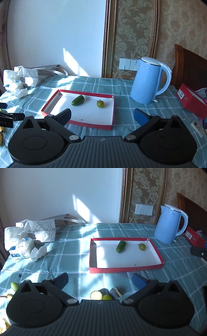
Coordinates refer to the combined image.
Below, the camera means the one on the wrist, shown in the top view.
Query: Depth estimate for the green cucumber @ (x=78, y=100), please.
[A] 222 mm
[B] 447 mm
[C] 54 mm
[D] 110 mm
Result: [B]
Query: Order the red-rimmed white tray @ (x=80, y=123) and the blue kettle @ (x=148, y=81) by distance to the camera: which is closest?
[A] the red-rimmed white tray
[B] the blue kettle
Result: [A]
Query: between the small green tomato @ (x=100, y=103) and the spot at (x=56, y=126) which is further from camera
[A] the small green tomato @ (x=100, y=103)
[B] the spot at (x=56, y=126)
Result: [A]
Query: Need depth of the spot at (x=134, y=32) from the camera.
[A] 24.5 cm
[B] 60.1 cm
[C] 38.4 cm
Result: [B]
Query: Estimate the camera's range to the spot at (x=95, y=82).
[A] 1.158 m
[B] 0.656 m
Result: [B]
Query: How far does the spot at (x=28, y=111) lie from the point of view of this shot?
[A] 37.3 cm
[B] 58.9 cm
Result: [A]
